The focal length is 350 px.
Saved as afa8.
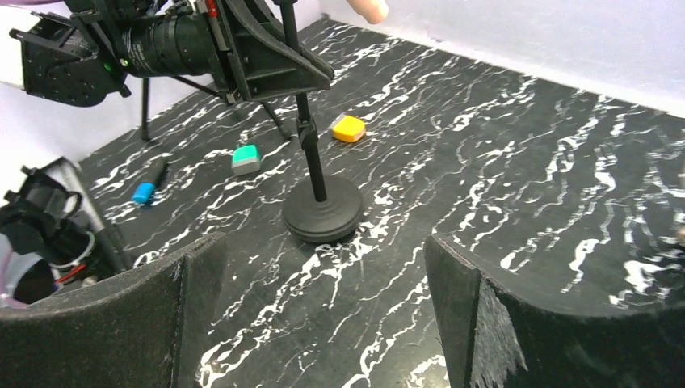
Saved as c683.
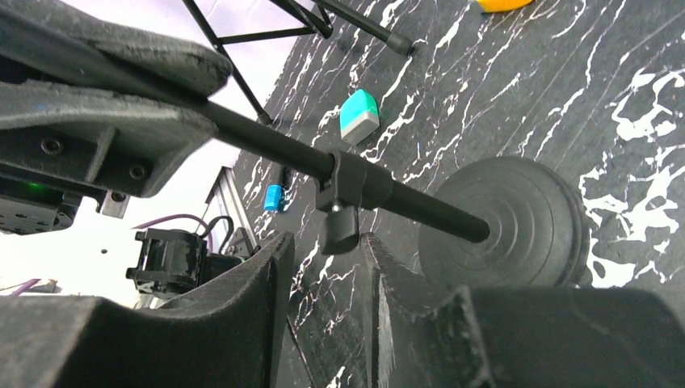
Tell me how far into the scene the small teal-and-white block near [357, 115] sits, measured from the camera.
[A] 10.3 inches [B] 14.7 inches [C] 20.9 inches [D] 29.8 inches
B
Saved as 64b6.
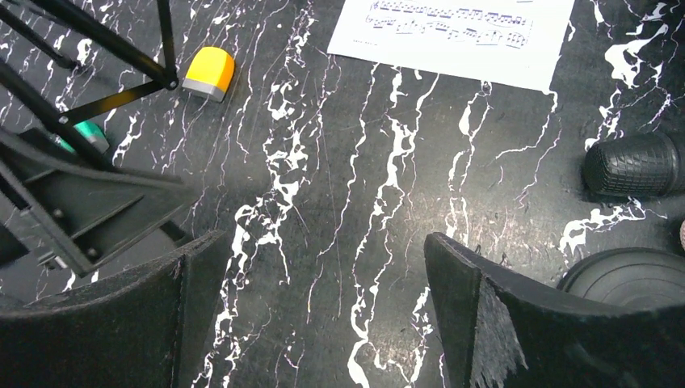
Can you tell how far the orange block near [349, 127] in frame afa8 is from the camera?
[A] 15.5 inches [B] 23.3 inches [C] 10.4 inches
B
